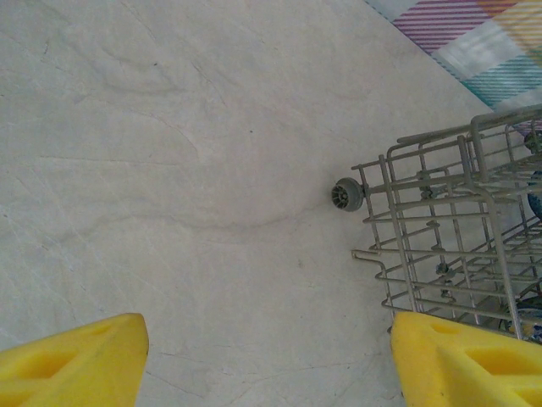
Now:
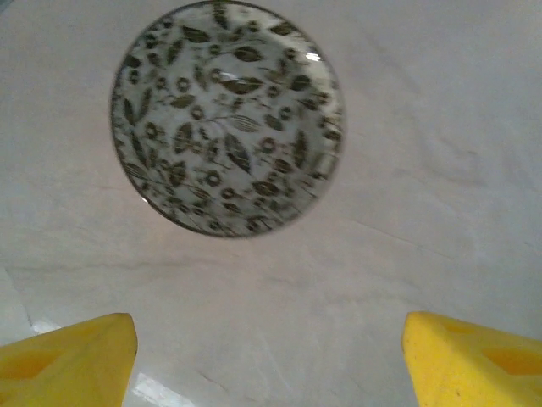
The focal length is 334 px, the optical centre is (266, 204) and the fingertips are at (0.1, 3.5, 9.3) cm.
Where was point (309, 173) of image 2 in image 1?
out of view
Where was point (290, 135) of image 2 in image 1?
out of view
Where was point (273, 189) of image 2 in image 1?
out of view
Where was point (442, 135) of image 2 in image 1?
[114, 54]
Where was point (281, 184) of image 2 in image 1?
out of view
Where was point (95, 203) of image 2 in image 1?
out of view
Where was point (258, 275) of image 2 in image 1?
out of view
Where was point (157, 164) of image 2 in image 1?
out of view
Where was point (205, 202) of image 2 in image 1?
out of view
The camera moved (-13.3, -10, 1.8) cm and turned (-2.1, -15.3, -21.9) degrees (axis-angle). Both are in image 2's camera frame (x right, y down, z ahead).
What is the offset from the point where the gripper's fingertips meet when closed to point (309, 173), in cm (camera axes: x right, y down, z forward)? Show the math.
In image 1: out of view, so can't triangulate
Estimated depth ≈ 18.1 cm
Right of the camera = (x - centre x) * depth / focal length = (309 - 266) * 18.1 / 334 = 2.3 cm
Down from the camera = (y - centre y) * depth / focal length = (173 - 204) * 18.1 / 334 = -1.7 cm
Offset = (right, down, depth) - fingertips = (2.3, -1.7, 18.1) - (0.1, 3.5, 9.3) = (2.2, -5.2, 8.8) cm
Between the fingers? no
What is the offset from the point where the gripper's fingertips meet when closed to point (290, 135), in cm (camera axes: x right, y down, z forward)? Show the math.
In image 1: out of view, so can't triangulate
Estimated depth ≈ 20.4 cm
Right of the camera = (x - centre x) * depth / focal length = (290 - 266) * 20.4 / 334 = 1.5 cm
Down from the camera = (y - centre y) * depth / focal length = (135 - 204) * 20.4 / 334 = -4.2 cm
Offset = (right, down, depth) - fingertips = (1.5, -4.2, 20.4) - (0.1, 3.5, 9.3) = (1.4, -7.7, 11.1) cm
Between the fingers? no
